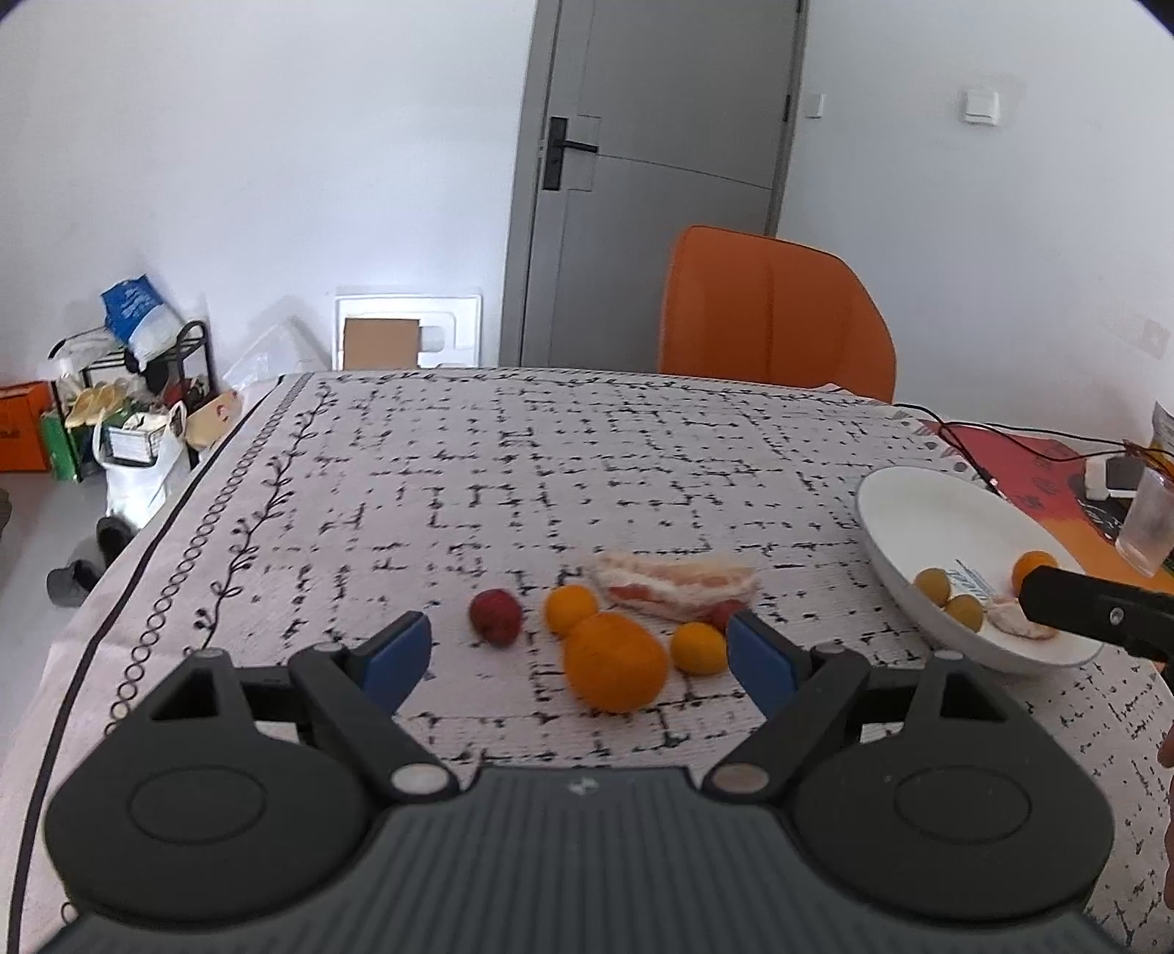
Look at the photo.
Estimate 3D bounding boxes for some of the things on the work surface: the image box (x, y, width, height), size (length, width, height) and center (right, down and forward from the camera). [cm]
- dark red fruit: [469, 589, 53, 59]; [2.2, 1.3, 1.8]; [-3.9, 6.2, 22.6] cm

